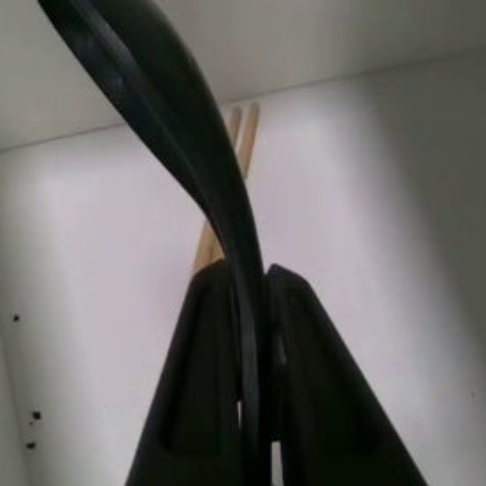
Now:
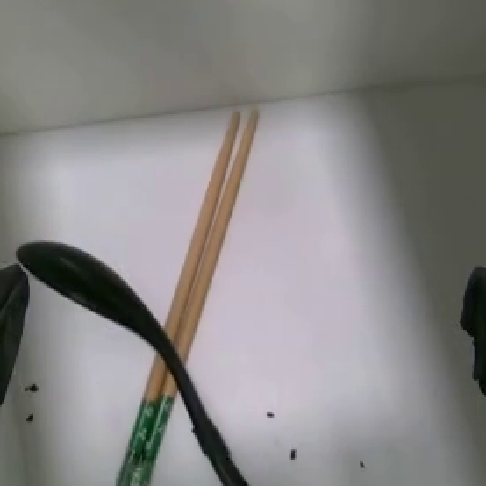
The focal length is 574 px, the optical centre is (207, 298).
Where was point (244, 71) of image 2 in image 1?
[238, 63]
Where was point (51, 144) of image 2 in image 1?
[43, 158]
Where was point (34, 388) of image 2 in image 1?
[37, 415]
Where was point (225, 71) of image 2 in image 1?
[218, 65]
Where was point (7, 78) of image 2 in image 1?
out of view
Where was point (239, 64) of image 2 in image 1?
[232, 56]
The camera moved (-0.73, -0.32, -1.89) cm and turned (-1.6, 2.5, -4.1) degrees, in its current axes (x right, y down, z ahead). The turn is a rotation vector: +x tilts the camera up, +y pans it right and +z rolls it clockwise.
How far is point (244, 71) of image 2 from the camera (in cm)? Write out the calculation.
Match in image 1: (238, 63)
Lens distortion: small
With the camera's turn undone = (238, 63) rotated by (1.6, -2.5, 4.1) degrees = (231, 47)
Disparity in y = 47 - 71 = -24 px
Pixels from centre = 47 - 298 = -251 px
Depth = (focal length · move down - pixels from centre · move ahead) / disparity = (574 · (-0.32) - (-251) · (-1.89)) / (-24) = (-183.68 - 474.39) / (-24) = -658.07 / (-24) = 27.4 cm
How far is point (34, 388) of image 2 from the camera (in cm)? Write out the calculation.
Match in image 1: (37, 415)
Lens distortion: small
With the camera's turn undone = (37, 415) rotated by (1.6, -2.5, 4.1) degrees = (3, 387)
Disparity in x = 3 - 34 = -31 px
Pixels from centre = 3 - 207 = -204 px
Depth = (focal length · move right - pixels from centre · move ahead) / disparity = (574 · (-0.73) - (-204) · (-1.89)) / (-31) = (-419.02 - 385.56) / (-31) = -804.58 / (-31) = 26.0 cm
